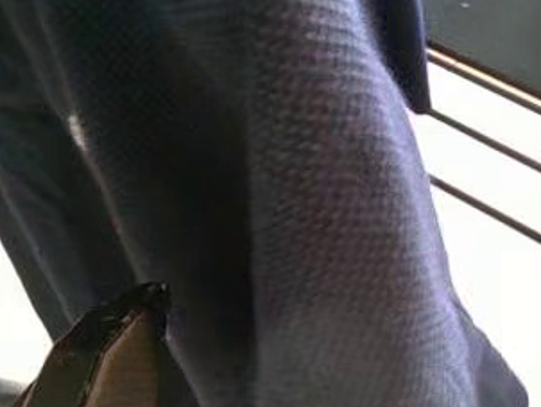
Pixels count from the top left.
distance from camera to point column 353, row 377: 8.9cm
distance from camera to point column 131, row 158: 9.7cm
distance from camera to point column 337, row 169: 7.9cm
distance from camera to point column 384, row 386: 8.9cm
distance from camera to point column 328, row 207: 8.1cm
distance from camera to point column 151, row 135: 9.5cm
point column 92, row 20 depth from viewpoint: 9.3cm
